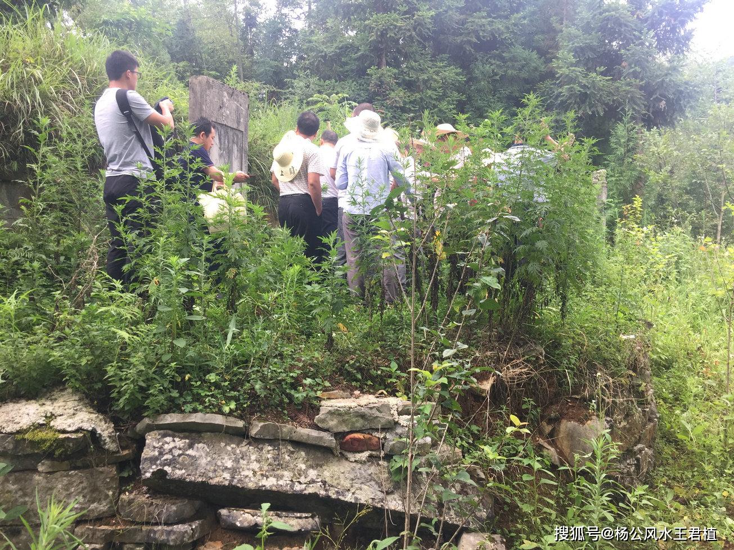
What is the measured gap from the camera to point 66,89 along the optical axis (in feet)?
20.5

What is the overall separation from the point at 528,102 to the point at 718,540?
134 inches

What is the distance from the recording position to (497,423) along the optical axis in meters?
3.71

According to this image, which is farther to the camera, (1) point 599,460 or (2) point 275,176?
(2) point 275,176

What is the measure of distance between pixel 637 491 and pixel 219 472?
247 centimetres

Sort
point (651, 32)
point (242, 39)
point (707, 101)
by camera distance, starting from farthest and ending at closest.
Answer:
point (242, 39), point (707, 101), point (651, 32)

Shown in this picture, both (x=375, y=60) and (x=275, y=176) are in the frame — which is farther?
(x=375, y=60)

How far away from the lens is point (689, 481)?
151 inches

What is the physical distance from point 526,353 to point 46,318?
3598 mm

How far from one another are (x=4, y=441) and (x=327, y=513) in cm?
183

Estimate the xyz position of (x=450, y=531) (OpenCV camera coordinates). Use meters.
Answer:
(0.51, 1.56, 3.04)

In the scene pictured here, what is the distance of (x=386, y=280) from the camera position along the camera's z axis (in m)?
4.51

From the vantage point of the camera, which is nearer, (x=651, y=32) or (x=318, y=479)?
(x=318, y=479)

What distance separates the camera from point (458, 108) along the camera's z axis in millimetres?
17280

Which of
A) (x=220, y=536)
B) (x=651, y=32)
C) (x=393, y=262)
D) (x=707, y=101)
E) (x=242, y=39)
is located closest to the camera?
(x=220, y=536)

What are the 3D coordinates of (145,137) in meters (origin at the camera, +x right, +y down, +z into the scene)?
(-1.90, -1.19, 4.30)

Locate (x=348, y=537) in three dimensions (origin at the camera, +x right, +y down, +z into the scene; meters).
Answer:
(-0.11, 1.57, 2.98)

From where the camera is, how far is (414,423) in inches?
123

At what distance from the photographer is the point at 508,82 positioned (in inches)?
707

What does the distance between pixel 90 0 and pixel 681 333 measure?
12677 mm

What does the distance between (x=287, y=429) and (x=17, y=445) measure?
1.46 m

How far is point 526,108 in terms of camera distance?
13.7 feet

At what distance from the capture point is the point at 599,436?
350 cm
